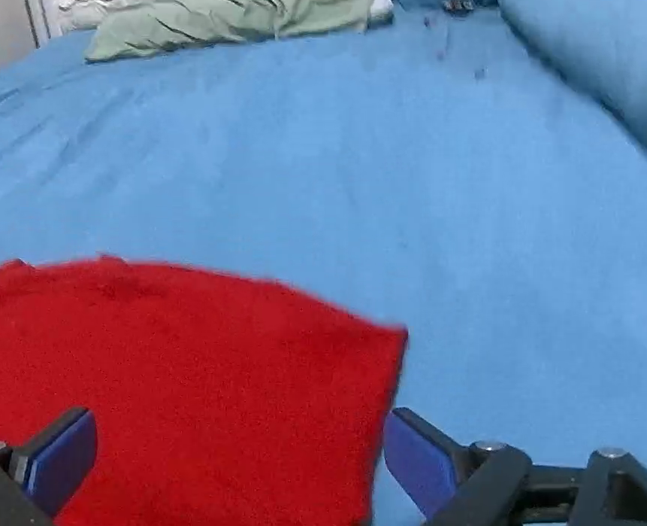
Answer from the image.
Estimate the distance from the camera to point column 548, row 375. Round it. Tell me briefly. -> Somewhere near 9 inches.
Estimate the distance from the camera to point column 408, row 144. Round it. Tell me briefly. -> Somewhere near 18 inches.
Estimate the distance from the camera to point column 640, row 123. Round it. Tell me briefly. -> Somewhere near 17 inches.
Estimate the distance from the camera to point column 135, row 16. Round it. Tell me briefly. -> Somewhere near 42 inches.
Estimate the distance from the camera to point column 585, row 256. Round it. Tell me briefly. -> Somewhere near 12 inches.
